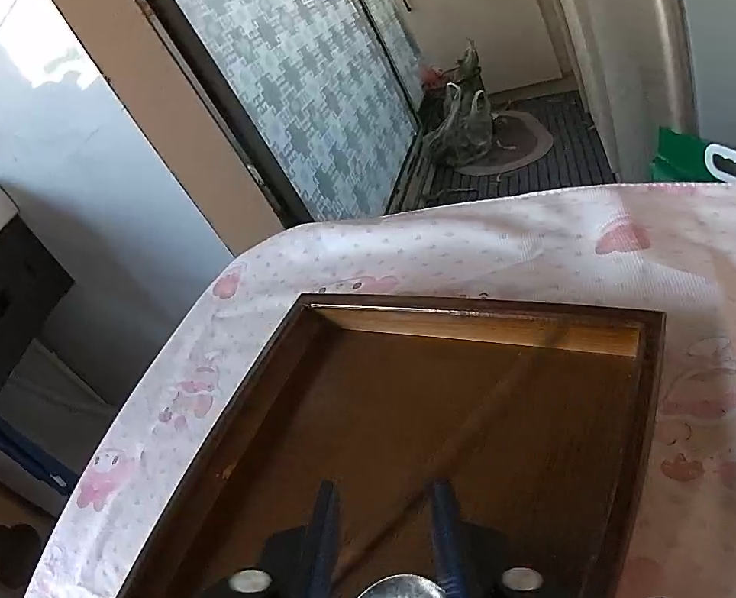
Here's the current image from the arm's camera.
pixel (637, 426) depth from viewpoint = 0.122 meters.
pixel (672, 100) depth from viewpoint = 0.540 meters.
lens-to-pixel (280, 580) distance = 0.075 meters.
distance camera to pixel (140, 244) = 0.670 meters.
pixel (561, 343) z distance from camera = 0.172 meters.
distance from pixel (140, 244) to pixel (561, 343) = 0.667 meters.
